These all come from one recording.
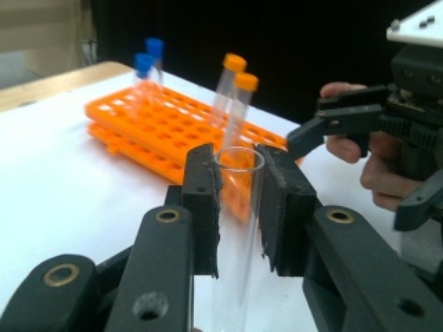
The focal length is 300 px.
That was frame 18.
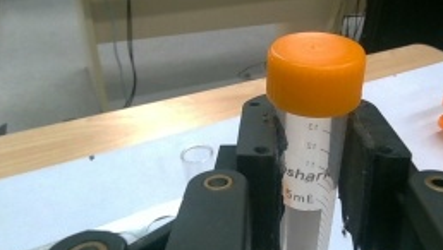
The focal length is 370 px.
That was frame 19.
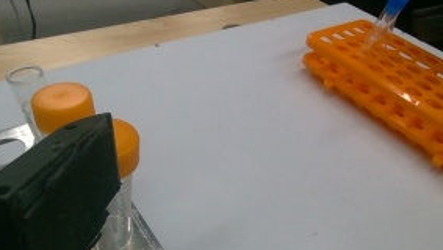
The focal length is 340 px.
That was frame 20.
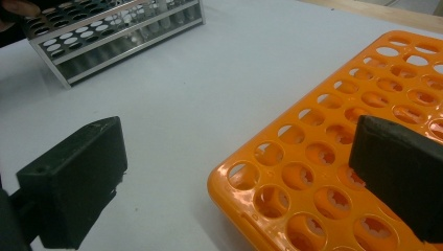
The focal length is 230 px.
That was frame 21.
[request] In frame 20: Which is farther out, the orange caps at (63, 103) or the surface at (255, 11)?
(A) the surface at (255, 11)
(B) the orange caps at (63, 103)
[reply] (A) the surface at (255, 11)
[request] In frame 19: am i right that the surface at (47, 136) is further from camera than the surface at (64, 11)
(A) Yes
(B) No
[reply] (B) No
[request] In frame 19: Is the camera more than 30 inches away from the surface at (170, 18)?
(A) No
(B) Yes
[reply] (B) Yes
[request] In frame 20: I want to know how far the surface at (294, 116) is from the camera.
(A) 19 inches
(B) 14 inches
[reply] (B) 14 inches
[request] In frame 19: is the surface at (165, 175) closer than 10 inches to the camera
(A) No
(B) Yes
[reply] (A) No
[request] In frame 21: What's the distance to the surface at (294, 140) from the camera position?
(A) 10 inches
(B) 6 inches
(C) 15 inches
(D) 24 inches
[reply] (B) 6 inches
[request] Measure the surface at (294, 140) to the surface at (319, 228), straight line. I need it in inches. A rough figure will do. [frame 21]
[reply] 2 inches.
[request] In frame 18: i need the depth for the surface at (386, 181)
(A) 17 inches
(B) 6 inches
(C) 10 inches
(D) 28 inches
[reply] (C) 10 inches
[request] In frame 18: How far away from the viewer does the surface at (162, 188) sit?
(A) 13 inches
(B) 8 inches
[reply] (A) 13 inches
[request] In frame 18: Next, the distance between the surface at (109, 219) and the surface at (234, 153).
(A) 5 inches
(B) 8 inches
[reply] (B) 8 inches
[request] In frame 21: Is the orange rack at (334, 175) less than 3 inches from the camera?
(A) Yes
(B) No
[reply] (B) No
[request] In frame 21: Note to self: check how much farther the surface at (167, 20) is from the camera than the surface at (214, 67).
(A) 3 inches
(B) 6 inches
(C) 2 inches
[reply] (C) 2 inches
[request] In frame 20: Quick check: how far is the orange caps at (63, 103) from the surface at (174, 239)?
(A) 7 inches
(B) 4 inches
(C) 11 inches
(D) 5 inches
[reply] (D) 5 inches
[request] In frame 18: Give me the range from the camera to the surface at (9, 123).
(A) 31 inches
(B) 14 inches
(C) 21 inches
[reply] (B) 14 inches
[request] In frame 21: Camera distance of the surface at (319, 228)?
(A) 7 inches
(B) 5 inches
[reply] (B) 5 inches
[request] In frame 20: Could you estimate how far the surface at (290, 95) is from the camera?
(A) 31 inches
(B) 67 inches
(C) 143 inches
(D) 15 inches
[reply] (D) 15 inches
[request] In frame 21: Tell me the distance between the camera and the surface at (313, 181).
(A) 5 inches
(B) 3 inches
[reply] (A) 5 inches
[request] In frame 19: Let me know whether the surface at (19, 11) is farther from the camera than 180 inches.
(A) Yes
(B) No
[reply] (B) No
